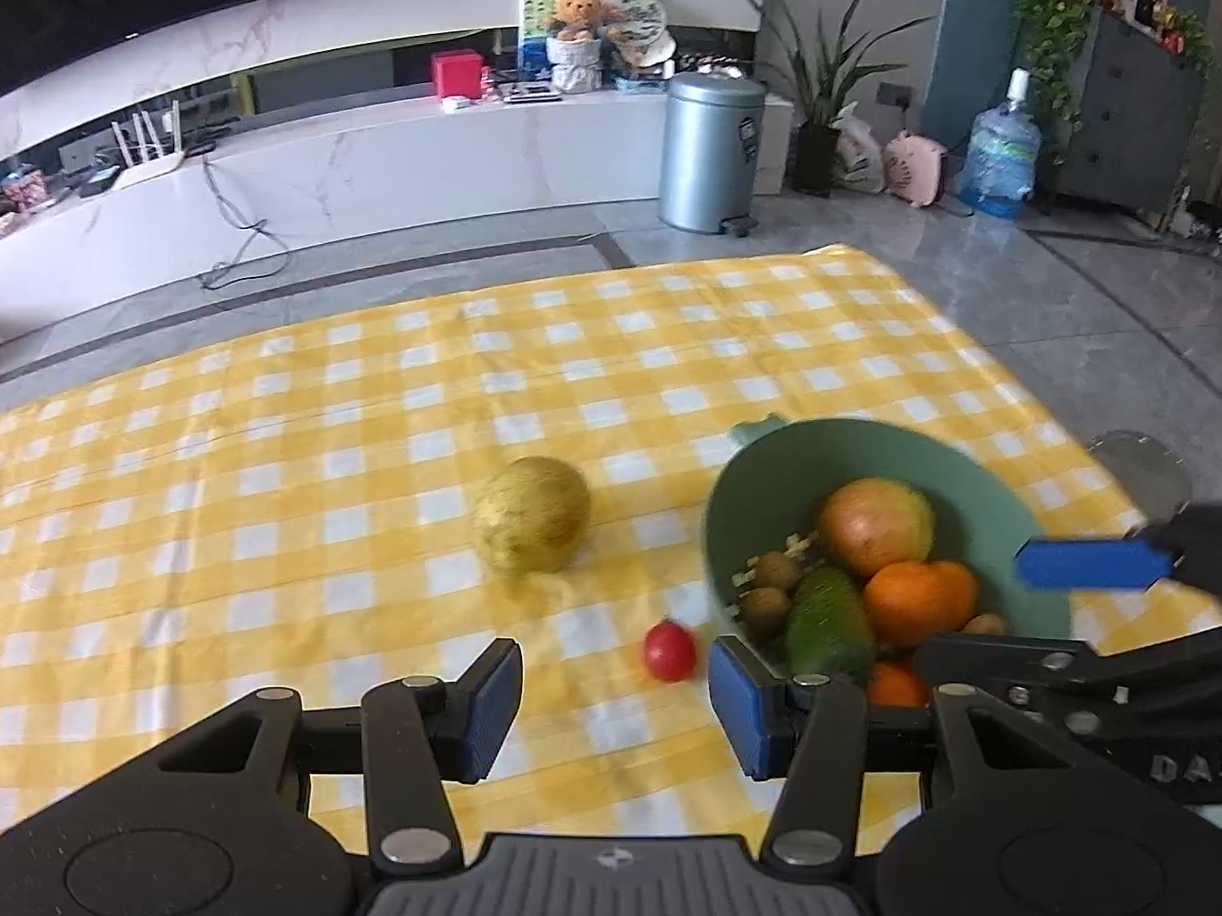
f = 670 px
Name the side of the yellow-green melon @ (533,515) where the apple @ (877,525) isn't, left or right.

left

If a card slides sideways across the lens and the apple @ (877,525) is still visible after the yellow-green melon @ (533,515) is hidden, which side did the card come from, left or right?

left

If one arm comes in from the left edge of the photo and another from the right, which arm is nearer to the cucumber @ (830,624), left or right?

right

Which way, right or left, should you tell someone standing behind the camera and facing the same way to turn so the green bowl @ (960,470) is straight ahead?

right

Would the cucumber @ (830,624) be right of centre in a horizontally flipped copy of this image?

no

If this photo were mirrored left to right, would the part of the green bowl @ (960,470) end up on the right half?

no

